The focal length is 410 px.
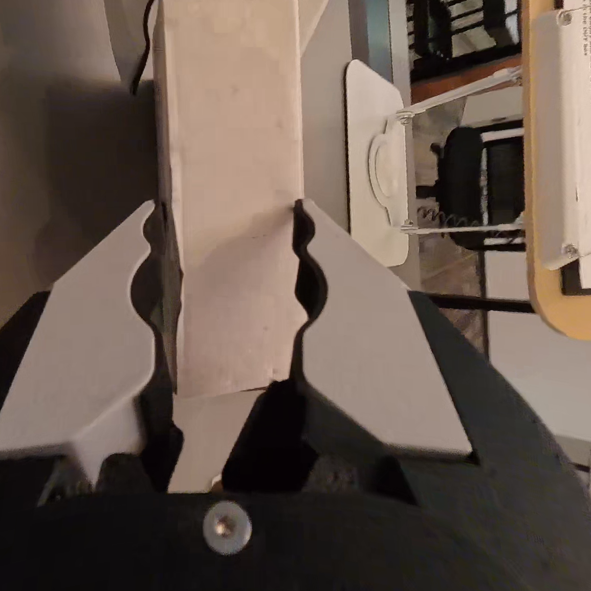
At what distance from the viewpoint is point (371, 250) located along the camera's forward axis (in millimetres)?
479

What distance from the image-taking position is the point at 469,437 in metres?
0.072

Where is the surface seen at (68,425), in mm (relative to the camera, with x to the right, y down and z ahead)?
(-36, 20, 63)

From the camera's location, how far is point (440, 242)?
3.433 meters

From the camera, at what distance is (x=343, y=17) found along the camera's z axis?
1.344ft

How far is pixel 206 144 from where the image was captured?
0.438 ft

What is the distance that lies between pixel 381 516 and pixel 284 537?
12mm

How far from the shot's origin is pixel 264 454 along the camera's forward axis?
0.077 m

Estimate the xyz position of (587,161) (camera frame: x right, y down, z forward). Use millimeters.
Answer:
(238, -117, 375)

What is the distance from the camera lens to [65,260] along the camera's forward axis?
18.7cm

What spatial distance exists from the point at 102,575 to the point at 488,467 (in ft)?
0.176

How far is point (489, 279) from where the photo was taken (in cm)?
454.7

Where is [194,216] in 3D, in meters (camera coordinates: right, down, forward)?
(-0.035, -0.028, 0.134)

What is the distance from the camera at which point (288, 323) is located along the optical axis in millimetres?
155
